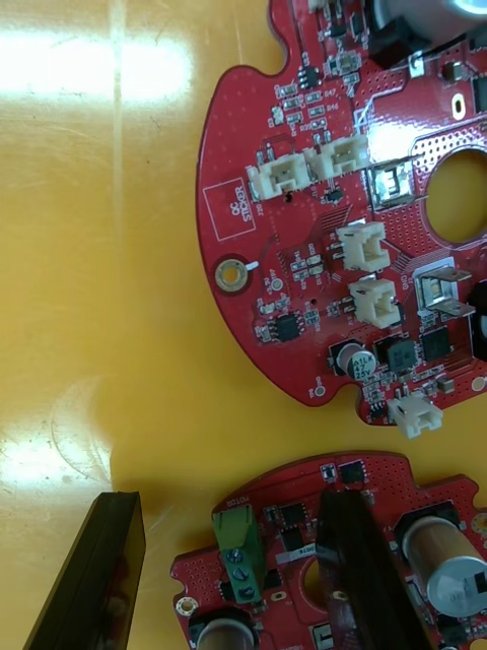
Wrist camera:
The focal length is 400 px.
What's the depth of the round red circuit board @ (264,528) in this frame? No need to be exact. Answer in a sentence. I'd estimate 0.11 meters.
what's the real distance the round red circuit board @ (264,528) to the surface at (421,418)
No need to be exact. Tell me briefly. ~0.05 meters
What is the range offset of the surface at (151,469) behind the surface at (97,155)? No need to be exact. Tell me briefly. Approximately 0.02 meters.
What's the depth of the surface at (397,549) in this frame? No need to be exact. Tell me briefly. Approximately 0.11 meters.
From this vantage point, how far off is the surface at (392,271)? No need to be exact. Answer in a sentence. Its depth is about 0.08 meters.
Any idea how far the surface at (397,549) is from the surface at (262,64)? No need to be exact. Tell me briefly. Close to 0.12 meters.
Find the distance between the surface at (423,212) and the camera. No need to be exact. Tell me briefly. Roughly 0.08 meters.
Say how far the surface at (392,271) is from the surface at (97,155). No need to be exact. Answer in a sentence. I'd say 0.06 meters.
